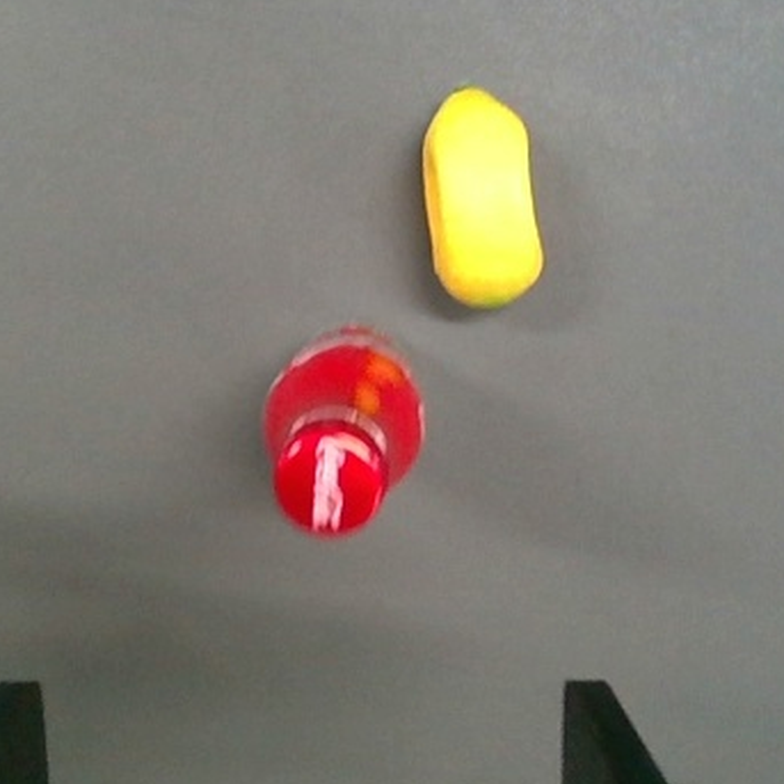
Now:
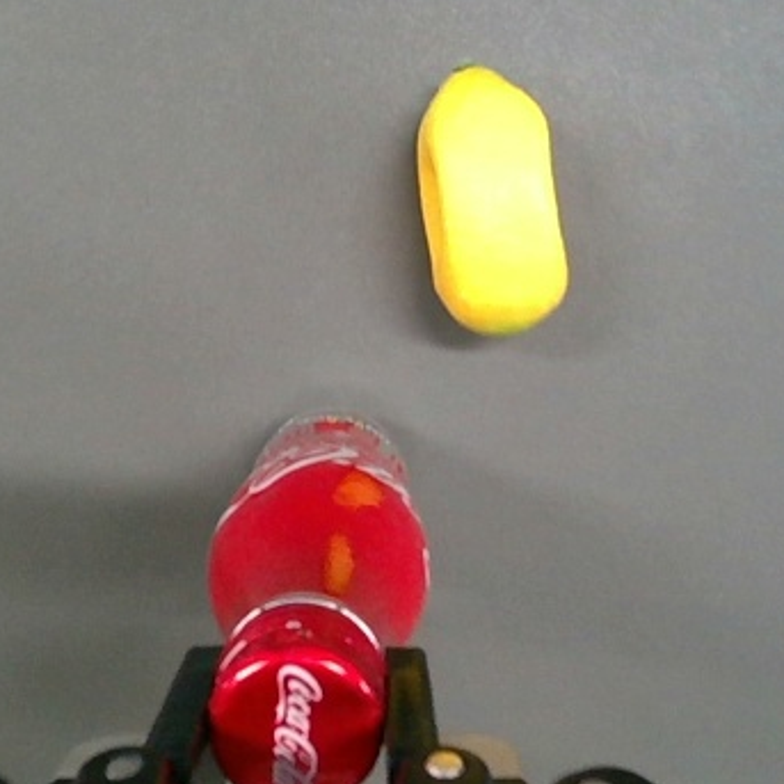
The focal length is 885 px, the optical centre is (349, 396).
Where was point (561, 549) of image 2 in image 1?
[538, 495]
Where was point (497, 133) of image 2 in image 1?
[485, 142]
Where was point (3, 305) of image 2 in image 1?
[77, 276]
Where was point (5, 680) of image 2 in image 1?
[66, 593]
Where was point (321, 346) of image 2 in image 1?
[339, 317]
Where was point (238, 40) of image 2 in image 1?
[278, 62]
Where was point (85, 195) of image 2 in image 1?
[148, 187]
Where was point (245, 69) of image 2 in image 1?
[283, 86]
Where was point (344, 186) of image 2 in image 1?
[361, 184]
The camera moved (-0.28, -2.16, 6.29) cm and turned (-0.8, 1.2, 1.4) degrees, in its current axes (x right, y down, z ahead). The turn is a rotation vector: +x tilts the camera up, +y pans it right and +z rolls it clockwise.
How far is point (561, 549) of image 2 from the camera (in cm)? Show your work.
Same point in image 1: (538, 495)
Lens distortion: small
Without the rotation = (538, 495) rotated by (0.8, -1.2, -1.4) degrees = (521, 478)
Shift in y = 478 - 549 = -71 px
Pixels from centre = 478 - 396 = 82 px
Depth = (focal length * move down - pixels from centre * move ahead) / shift = (885 * (-2.16) - 82 * 6.29) / (-71) = (-1911.6 - 515.78) / (-71) = -2427.38 / (-71) = 34.2 cm
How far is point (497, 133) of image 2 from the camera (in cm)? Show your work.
Same point in image 1: (485, 142)
Lens distortion: small
Without the rotation = (485, 142) rotated by (0.8, -1.2, -1.4) degrees = (460, 126)
Shift in x = 460 - 497 = -37 px
Pixels from centre = 460 - 349 = 111 px
Depth = (focal length * move right - pixels from centre * move ahead) / shift = (885 * (-0.28) - 111 * 6.29) / (-37) = (-247.8 - 698.19) / (-37) = -945.99 / (-37) = 25.6 cm
